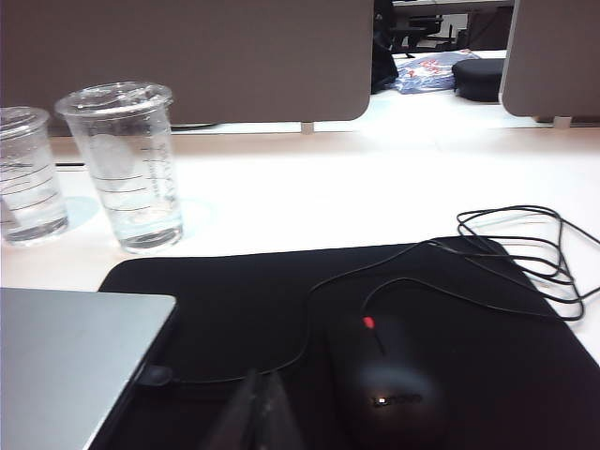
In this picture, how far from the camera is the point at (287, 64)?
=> 25.3 in
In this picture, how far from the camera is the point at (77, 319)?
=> 11.9 in
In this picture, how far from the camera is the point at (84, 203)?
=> 20.2 in
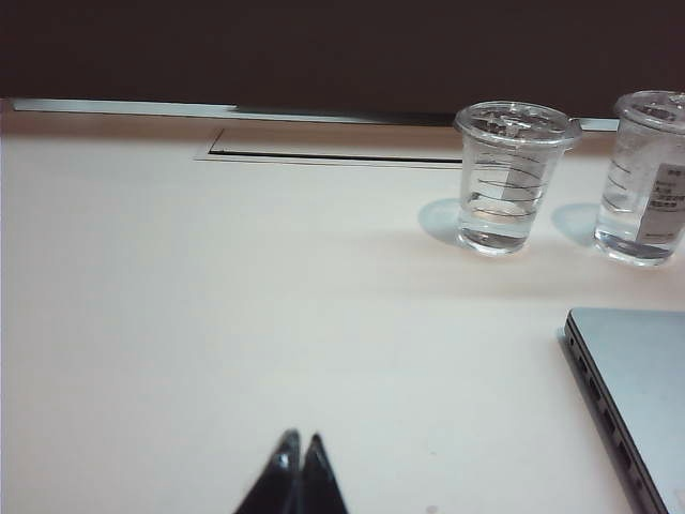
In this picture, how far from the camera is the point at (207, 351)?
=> 12.2 in
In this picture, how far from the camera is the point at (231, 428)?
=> 10.4 in
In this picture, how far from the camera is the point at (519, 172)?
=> 14.9 in
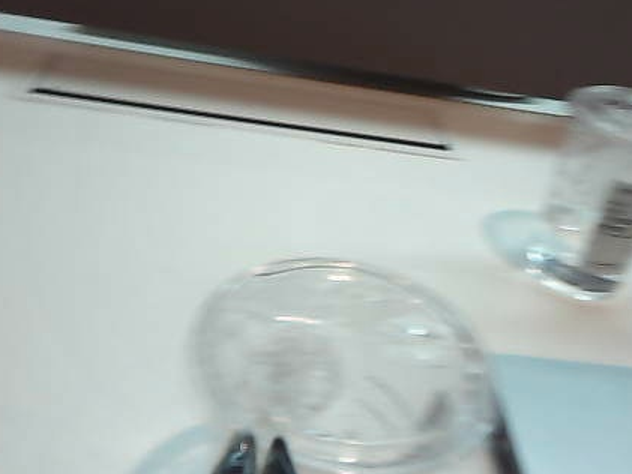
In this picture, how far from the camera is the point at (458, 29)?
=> 26.8 in
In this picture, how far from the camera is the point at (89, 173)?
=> 19.0 in
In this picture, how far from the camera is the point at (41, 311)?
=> 14.1 in
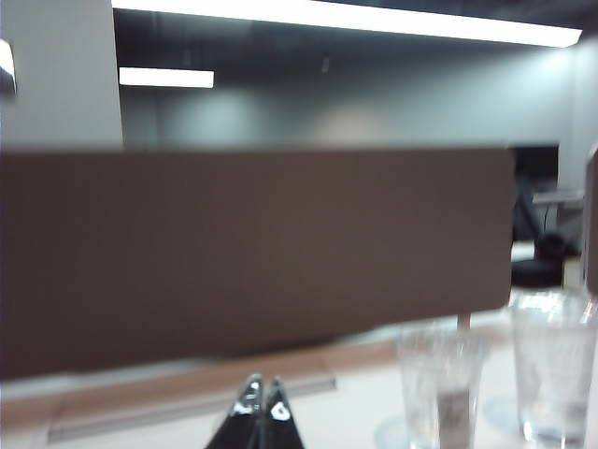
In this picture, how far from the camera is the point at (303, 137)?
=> 151.1 in
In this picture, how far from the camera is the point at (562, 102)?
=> 140.6 in
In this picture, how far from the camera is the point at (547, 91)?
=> 141.0 in
